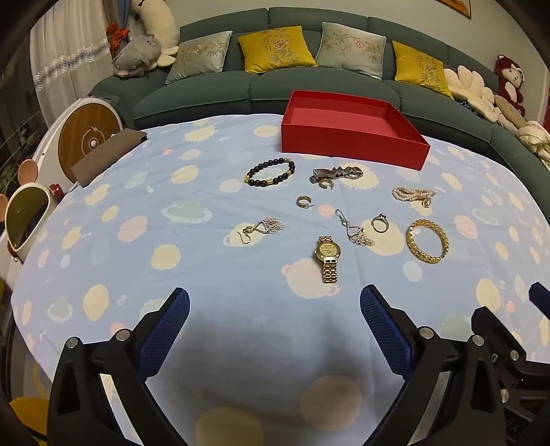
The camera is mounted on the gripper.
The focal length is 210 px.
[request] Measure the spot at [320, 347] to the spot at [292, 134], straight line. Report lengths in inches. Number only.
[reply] 11
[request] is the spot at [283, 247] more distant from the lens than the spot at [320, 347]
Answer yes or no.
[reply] Yes
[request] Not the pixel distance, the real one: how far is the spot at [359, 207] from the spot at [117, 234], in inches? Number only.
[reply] 12
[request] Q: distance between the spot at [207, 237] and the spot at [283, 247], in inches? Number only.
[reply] 3
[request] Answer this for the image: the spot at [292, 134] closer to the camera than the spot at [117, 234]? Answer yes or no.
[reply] No
